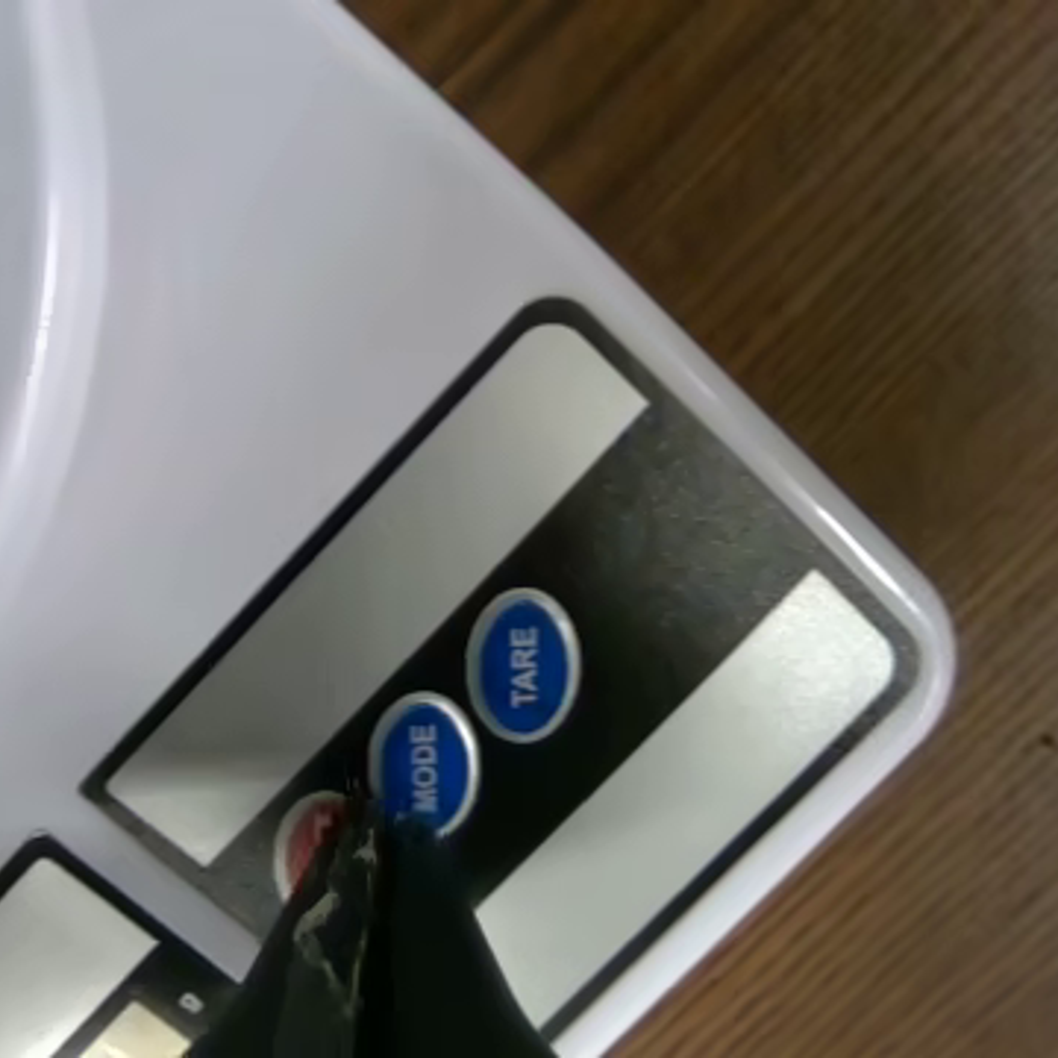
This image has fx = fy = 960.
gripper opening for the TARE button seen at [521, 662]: 0.011 meters.
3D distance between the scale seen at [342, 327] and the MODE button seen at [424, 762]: 0.044 meters.
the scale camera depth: 0.091 meters.
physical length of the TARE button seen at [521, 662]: 0.016 meters.
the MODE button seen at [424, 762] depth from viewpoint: 0.097 meters.
